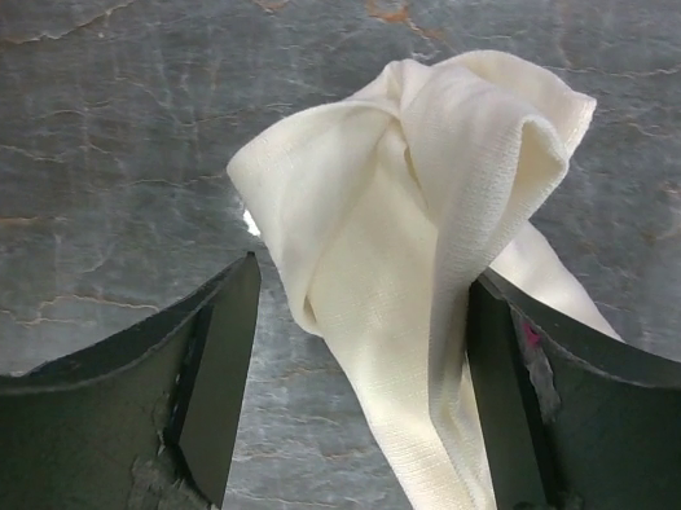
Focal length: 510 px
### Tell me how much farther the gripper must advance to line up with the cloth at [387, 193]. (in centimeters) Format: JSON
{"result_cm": 2.5}

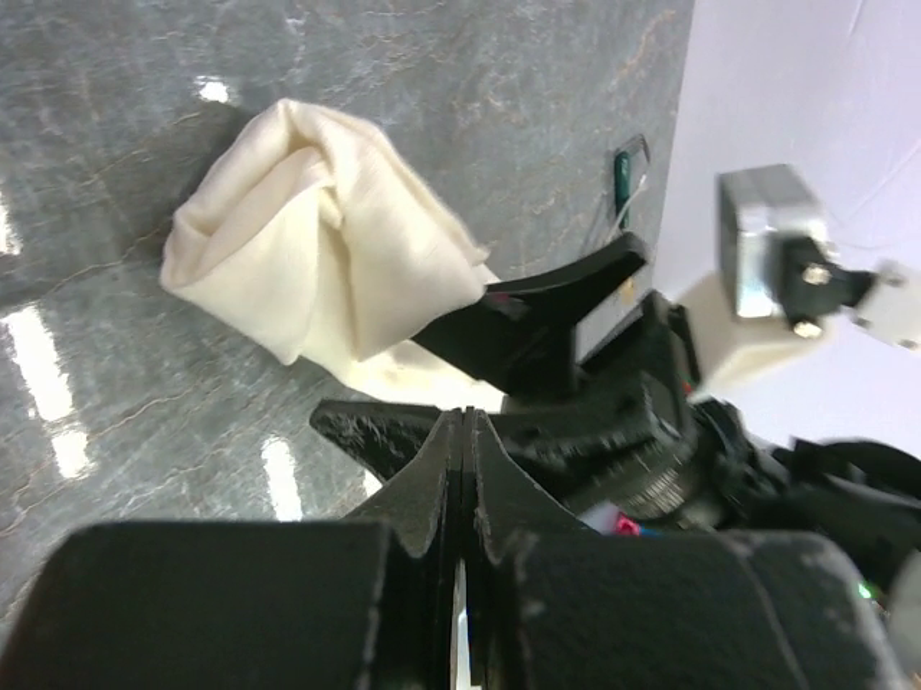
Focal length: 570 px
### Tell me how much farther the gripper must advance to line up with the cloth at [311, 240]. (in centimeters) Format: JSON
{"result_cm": 7.3}

